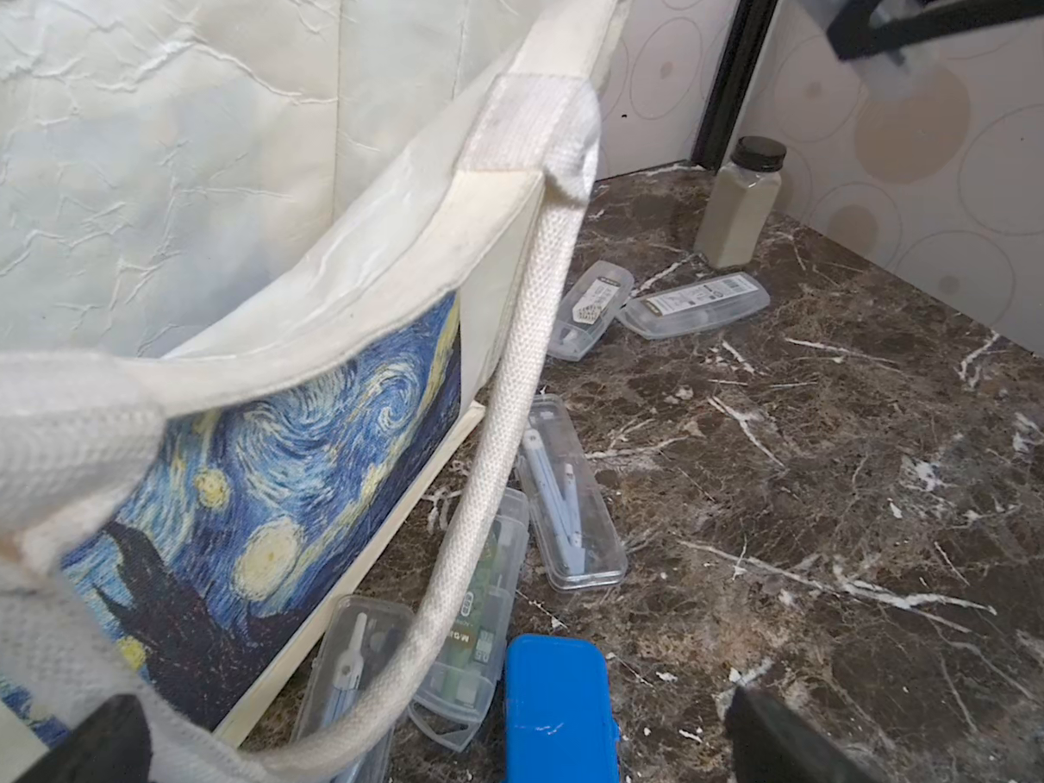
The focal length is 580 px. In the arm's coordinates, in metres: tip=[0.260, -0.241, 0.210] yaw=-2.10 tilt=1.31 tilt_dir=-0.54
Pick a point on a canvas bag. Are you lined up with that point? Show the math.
Canvas bag: at (286, 463)
Spot straight below the gripper: below the picture
Error right in the picture ~ -0.053 m
Error up in the picture ~ 0.107 m
Picture right, in the arm's axes = (cos(yaw), sin(yaw)) = (cos(-2.10), sin(-2.10)) = (-0.505, -0.863)
Picture up, in the arm's axes = (-sin(yaw), cos(yaw)) = (0.863, -0.505)
Move = error right * picture right + error up * picture up = -0.053 * (-0.505, -0.863) + 0.107 * (0.863, -0.505) = (0.119, -0.008) m
Target = tip + move = (0.260, -0.241) + (0.119, -0.008) = (0.379, -0.249) m
Length of the move = sqrt(0.119**2 + (-0.008)**2) = 0.119 m
Lined up (within 0.02 m)? 0.119 >= 0.02, so no
